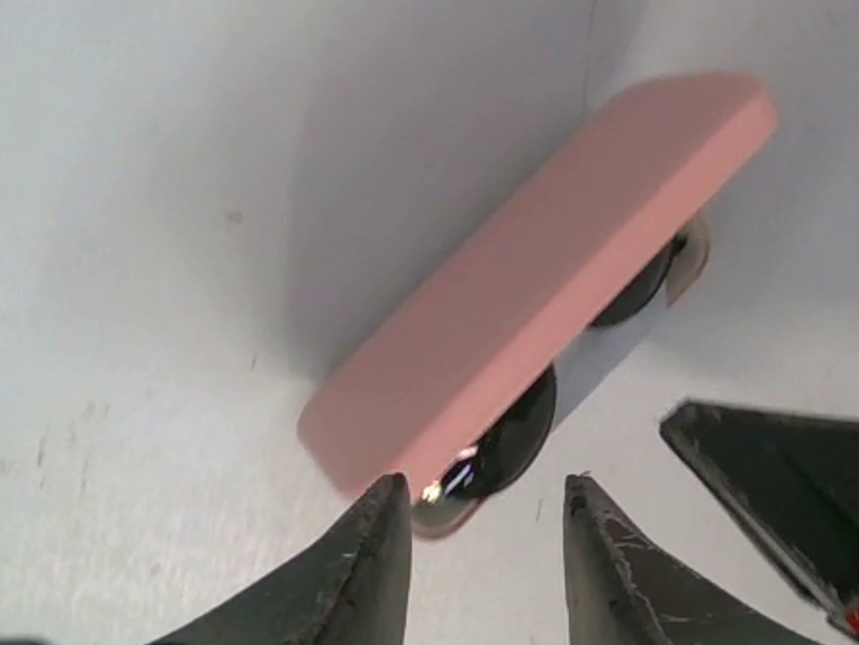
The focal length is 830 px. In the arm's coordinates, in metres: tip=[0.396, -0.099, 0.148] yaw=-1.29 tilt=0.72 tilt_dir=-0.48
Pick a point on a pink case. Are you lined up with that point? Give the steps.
Pink case: pixel (436, 376)
Where the gripper would land if lowered vertically: (262, 308)
Error right in the image ≈ 0.027 m
Error up in the image ≈ -0.008 m
Image right, in the arm's axes = (cos(yaw), sin(yaw)) = (cos(-1.29), sin(-1.29)) = (0.277, -0.961)
Image up, in the arm's axes = (-sin(yaw), cos(yaw)) = (0.961, 0.277)
Move = error right * image right + error up * image up = 0.027 * (0.277, -0.961) + (-0.008) * (0.961, 0.277) = (0.000, -0.028) m
Target = tip + move = (0.396, -0.099) + (0.000, -0.028) = (0.396, -0.127) m
Distance to move = sqrt(0.000^2 + (-0.028)^2) = 0.028 m
Lined up (within 0.02 m)? 0.028 >= 0.02, so no
